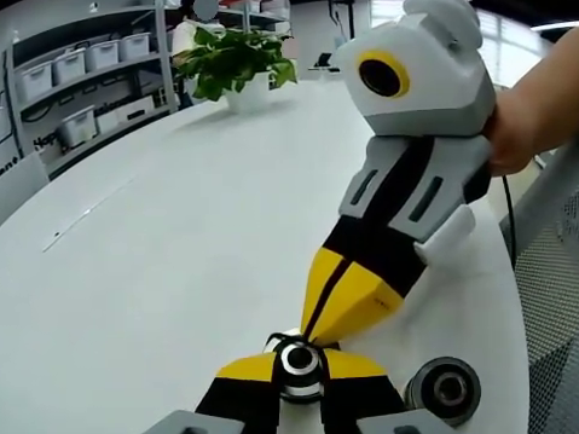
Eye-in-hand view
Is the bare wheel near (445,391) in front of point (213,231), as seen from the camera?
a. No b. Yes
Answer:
b. Yes
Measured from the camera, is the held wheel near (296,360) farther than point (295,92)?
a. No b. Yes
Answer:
a. No
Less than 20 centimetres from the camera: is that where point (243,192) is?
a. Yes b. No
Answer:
b. No
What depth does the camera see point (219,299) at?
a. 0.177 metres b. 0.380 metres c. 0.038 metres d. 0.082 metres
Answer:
a. 0.177 metres
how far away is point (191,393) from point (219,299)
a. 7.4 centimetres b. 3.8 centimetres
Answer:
a. 7.4 centimetres
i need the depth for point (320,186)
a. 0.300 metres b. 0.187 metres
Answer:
a. 0.300 metres
